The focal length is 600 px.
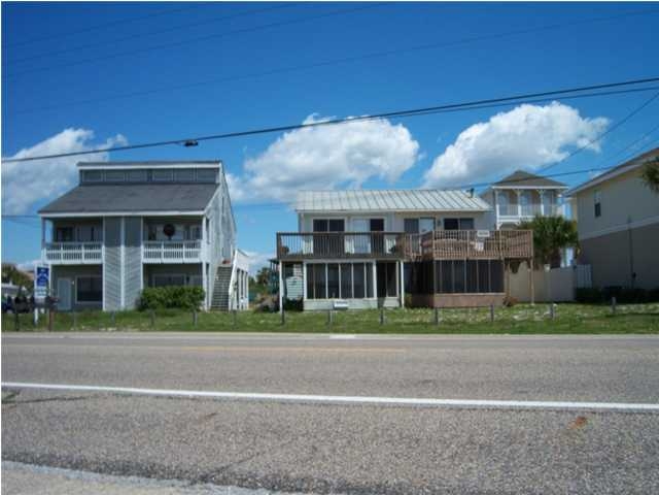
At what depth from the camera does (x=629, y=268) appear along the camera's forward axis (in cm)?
3183

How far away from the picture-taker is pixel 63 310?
120 feet

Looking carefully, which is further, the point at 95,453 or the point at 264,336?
the point at 264,336

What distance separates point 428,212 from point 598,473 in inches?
1304

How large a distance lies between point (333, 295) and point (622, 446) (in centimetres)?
2695

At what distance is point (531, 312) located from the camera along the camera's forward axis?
2525cm

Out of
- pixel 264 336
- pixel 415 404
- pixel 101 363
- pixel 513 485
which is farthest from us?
pixel 264 336

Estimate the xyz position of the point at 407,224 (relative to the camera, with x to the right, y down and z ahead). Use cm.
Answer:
(490, -146, 3775)

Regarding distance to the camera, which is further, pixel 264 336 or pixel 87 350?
pixel 264 336

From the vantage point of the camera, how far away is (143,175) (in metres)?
41.8

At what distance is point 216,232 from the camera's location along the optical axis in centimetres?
4131

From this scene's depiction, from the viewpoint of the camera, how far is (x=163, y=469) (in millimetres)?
5305

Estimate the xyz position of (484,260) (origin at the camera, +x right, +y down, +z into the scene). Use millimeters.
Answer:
(8196, 681, 31688)

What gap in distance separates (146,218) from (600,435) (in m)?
34.7

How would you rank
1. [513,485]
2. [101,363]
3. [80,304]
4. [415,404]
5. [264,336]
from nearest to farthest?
[513,485] → [415,404] → [101,363] → [264,336] → [80,304]

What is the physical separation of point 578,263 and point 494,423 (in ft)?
115

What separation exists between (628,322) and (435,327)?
6.29 metres

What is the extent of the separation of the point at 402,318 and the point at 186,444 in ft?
63.8

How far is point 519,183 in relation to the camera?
47.4m

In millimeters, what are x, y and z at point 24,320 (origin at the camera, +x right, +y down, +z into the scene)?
(-14084, 3349, 27641)

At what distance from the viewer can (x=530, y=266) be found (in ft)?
107

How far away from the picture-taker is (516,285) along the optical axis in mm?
36656

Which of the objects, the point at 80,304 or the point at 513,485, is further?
the point at 80,304
